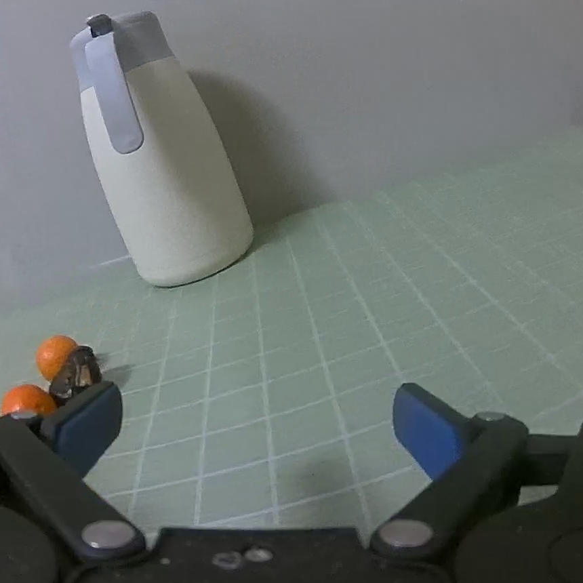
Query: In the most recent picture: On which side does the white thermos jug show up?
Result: Left.
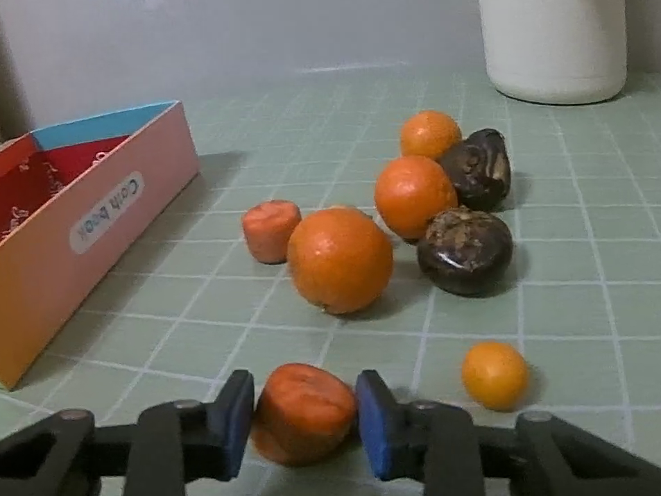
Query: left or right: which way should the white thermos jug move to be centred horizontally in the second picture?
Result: Left.
